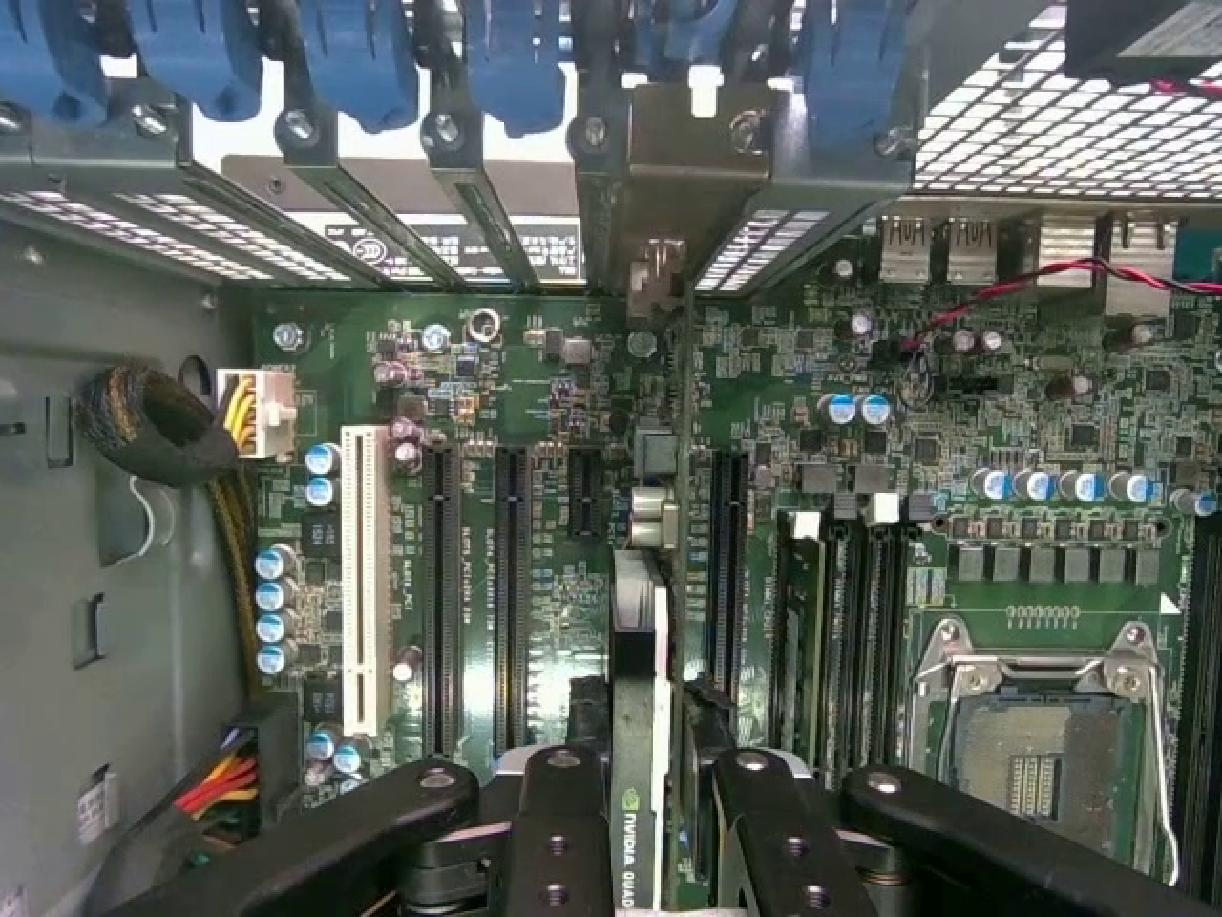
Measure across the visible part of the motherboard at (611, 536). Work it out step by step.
Actual span ≈ 27.4 cm
Edge pixels: (261, 507), (1191, 584)
Span in the image = √((1191 - 261)² + (584 - 507)²) = 933 px
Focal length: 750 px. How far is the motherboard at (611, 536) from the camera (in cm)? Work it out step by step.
Depth = focal length · actual span / span in the image = 750 · 27.4 / 933 = 22.0 cm
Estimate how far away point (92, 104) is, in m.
0.097
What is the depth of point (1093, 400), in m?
0.216
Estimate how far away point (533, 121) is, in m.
0.098
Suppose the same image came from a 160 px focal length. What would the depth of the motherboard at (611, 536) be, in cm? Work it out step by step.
Depth = focal length · actual span / span in the image = 160 · 27.4 / 933 = 4.7 cm
